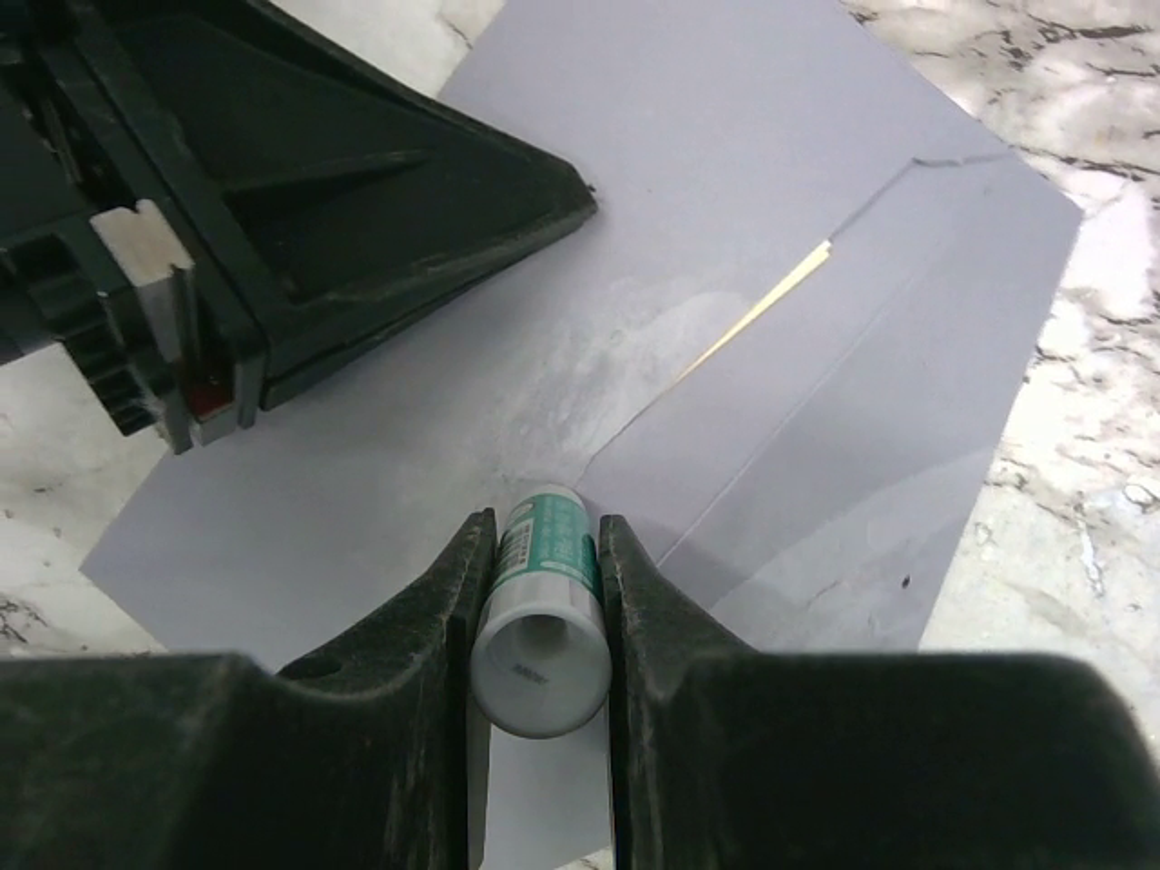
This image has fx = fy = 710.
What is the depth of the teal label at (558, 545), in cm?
12.7
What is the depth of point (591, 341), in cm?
16.5
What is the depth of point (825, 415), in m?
0.161
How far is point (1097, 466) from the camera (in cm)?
15.6
